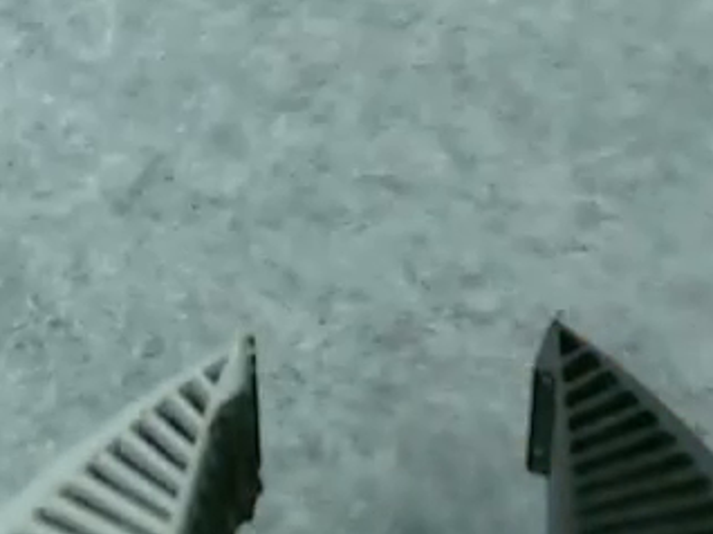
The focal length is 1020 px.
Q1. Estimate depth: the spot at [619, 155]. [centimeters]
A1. The spot at [619, 155] is at a depth of 24.3cm.

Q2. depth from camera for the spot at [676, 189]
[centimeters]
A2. The distance from the camera to the spot at [676, 189] is 24.3cm.

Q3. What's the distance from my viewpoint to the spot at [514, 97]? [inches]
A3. In this image, the depth of the spot at [514, 97] is roughly 9.5in.

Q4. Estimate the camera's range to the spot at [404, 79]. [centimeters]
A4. The depth of the spot at [404, 79] is 23.5cm.

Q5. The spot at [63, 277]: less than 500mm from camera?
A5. Yes.

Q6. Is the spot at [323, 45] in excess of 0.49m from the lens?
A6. No.

